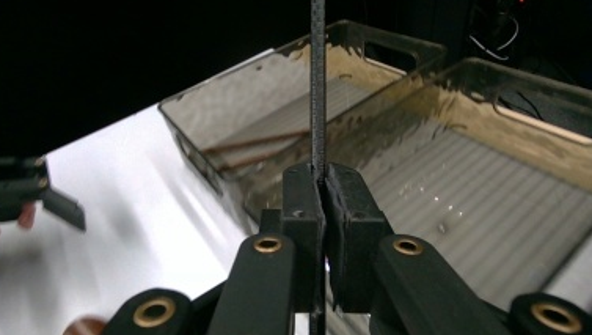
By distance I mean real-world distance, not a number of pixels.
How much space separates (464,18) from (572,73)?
1.733ft

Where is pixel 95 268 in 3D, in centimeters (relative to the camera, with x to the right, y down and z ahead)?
(-18.0, 9.0, 29.9)

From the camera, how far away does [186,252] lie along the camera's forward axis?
29.7 centimetres

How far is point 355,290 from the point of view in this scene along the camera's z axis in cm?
7.2

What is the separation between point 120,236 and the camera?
1.053 feet

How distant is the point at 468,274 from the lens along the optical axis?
0.813 feet

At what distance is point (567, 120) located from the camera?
0.286 m

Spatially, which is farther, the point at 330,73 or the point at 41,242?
the point at 330,73

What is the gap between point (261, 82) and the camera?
408 millimetres

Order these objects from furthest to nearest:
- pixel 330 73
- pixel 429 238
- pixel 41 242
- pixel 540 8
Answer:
pixel 540 8
pixel 330 73
pixel 41 242
pixel 429 238

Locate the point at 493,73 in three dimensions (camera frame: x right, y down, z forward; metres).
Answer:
(0.179, -0.085, 0.313)

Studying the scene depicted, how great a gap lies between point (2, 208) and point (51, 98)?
0.692 meters

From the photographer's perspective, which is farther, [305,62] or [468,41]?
[468,41]

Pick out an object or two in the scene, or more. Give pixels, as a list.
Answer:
- chopstick [316, 71]

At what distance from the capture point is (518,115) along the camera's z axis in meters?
0.316

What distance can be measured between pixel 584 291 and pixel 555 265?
22 mm

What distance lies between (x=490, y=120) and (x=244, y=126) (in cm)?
26.6

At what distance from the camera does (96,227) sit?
13.16 inches
